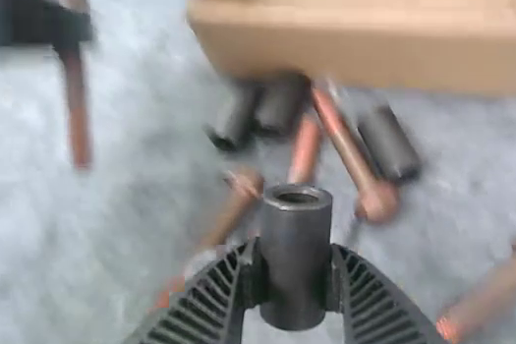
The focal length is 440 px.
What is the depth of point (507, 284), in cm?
16.4
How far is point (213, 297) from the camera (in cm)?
10.5
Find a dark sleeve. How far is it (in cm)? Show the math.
Pixel: (293, 256)
Edges: (291, 330), (297, 185)
Span in pixels = √((297 - 291)² + (330 - 185)²) = 145 px
Real span ≈ 3.9 cm
Depth = focal length × real span / span in pixels = 440 × 3.9 / 145 = 11.8 cm
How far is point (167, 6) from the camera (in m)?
0.29
